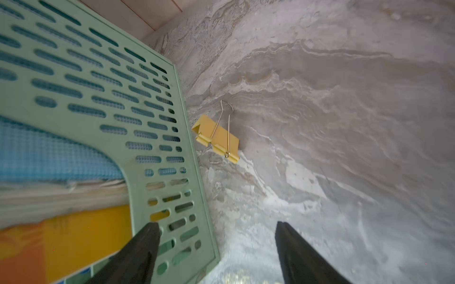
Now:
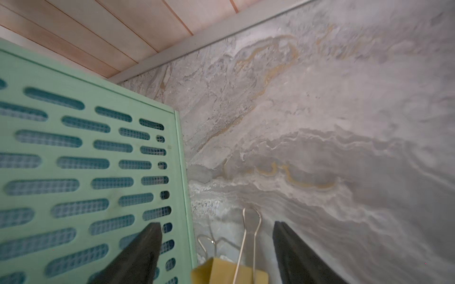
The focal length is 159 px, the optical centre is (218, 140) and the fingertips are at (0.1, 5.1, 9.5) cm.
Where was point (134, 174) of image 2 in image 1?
[151, 92]
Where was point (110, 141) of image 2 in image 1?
[135, 68]
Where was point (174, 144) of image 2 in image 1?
[174, 84]
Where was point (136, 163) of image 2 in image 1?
[151, 86]
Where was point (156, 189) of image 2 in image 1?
[165, 106]
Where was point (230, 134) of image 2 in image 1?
[212, 68]
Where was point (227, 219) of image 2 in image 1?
[214, 119]
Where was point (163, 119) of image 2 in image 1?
[165, 67]
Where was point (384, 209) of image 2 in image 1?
[292, 77]
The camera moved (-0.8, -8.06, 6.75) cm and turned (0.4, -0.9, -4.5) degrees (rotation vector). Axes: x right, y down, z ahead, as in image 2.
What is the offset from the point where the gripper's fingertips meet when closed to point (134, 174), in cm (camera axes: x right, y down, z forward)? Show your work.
Match in image 1: (151, 92)
Lens distortion: small, but non-square pixels can throw off triangulation
Estimated depth ≈ 11.8 cm
Right of the camera = (x - centre x) · depth / focal length = (134 - 218) · 11.8 / 159 = -6.2 cm
Down from the camera = (y - centre y) · depth / focal length = (174 - 140) · 11.8 / 159 = 2.5 cm
From the fingertips = (right, down, depth) - fingertips = (-6.2, 2.5, 11.8) - (0.1, 5.1, 9.5) = (-6.3, -2.6, 2.3) cm
Between the fingers? no
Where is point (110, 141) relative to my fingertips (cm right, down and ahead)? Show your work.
Match in image 1: (135, 68)
Lens distortion: small, but non-square pixels can throw off triangulation
Estimated depth ≈ 11.2 cm
Right of the camera = (x - centre x) · depth / focal length = (110 - 218) · 11.2 / 159 = -7.6 cm
Down from the camera = (y - centre y) · depth / focal length = (141 - 140) · 11.2 / 159 = 0.1 cm
From the fingertips = (right, down, depth) - fingertips = (-7.6, 0.1, 11.2) - (0.1, 5.1, 9.5) = (-7.7, -5.0, 1.7) cm
Between the fingers? no
